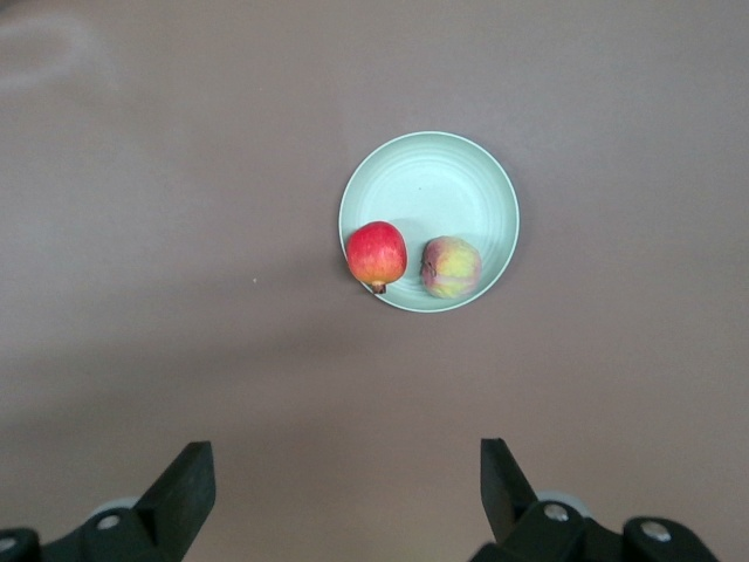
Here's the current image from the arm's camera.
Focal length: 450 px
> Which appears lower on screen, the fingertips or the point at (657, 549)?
The point at (657, 549).
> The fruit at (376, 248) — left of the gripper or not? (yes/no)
No.
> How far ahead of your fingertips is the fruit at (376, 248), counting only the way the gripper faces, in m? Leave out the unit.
0.370
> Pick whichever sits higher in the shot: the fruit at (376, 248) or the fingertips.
The fruit at (376, 248).
